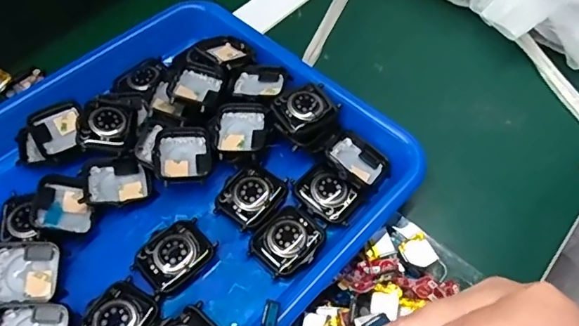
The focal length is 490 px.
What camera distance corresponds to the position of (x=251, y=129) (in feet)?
1.122

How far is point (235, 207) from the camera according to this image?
314 mm

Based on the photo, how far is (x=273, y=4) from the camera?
23.32 inches

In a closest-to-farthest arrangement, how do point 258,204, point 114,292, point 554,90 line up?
point 114,292 < point 258,204 < point 554,90

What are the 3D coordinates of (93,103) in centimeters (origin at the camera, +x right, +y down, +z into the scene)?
(-13.6, -4.1, 33.8)

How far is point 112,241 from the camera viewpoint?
307mm

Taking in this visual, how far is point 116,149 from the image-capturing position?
0.328 meters

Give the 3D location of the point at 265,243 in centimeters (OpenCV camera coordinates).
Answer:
(-1.5, 5.0, 30.1)

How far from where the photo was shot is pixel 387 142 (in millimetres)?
340

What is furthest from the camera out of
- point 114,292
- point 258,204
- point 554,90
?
point 554,90

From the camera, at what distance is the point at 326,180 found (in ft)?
1.066

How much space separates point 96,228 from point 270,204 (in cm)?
11.2

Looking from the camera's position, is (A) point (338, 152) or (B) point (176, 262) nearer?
(B) point (176, 262)

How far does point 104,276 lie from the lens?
298mm

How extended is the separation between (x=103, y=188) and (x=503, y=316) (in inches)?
9.92

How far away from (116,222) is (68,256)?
0.035 metres

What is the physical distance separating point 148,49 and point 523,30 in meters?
0.323

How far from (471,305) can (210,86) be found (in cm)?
24.4

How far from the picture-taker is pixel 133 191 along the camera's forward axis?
32.5 centimetres

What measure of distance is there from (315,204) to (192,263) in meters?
0.087

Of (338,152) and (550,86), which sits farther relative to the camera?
(550,86)

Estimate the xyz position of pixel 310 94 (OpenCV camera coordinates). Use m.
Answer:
(0.015, -0.048, 0.343)

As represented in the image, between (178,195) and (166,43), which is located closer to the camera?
(178,195)
